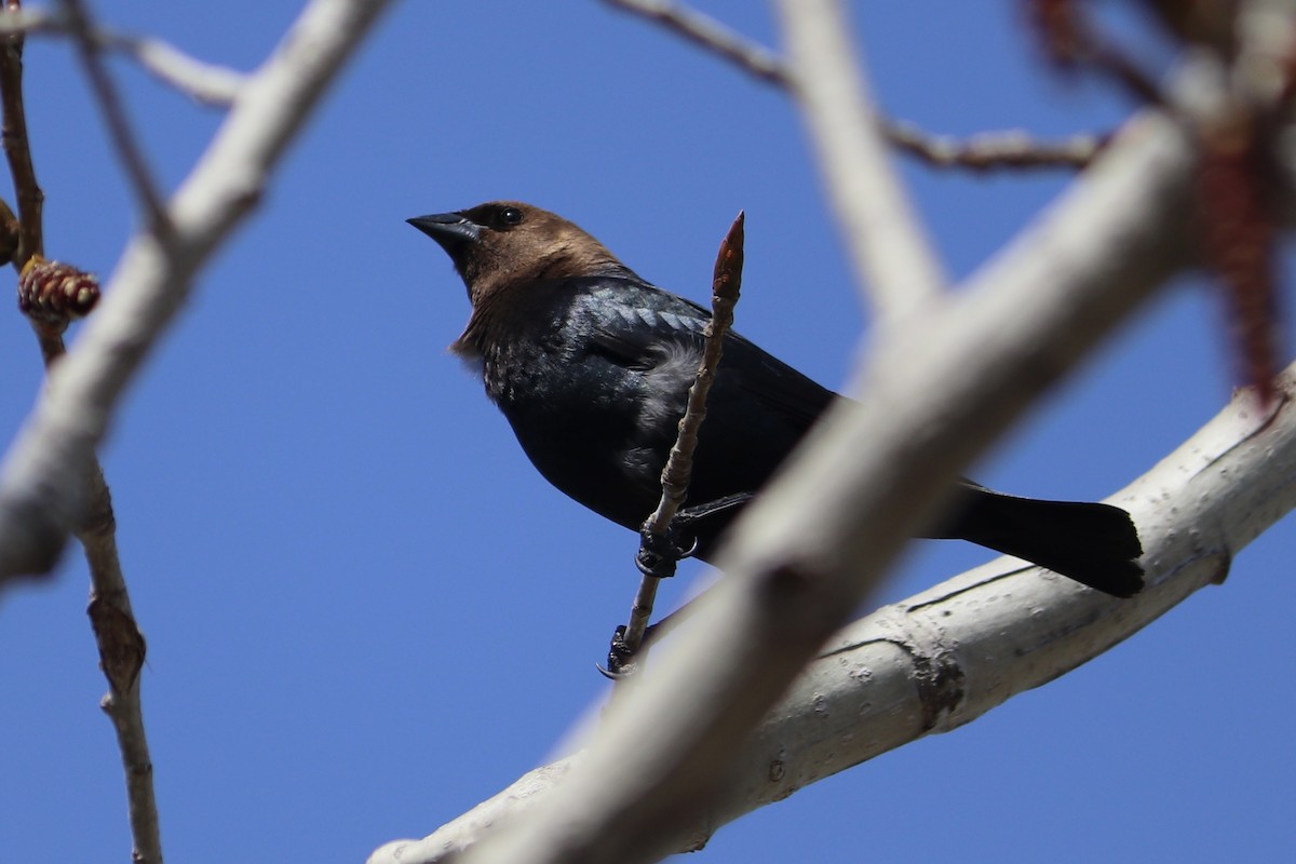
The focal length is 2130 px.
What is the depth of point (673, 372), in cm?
51.6
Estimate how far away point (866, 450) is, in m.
0.240
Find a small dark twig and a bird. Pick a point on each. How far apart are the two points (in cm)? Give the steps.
Small dark twig: pixel (683, 444), depth: about 41.6 cm
Bird: pixel (640, 377), depth: about 51.7 cm
Offset across the image: about 1.8 cm
Depth offset = 51.7 - 41.6 = 10.1 cm
Distance = sqrt(offset across the image^2 + depth offset^2) = sqrt(1.8^2 + 10.1^2) = 10.3 cm
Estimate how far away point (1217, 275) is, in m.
0.236
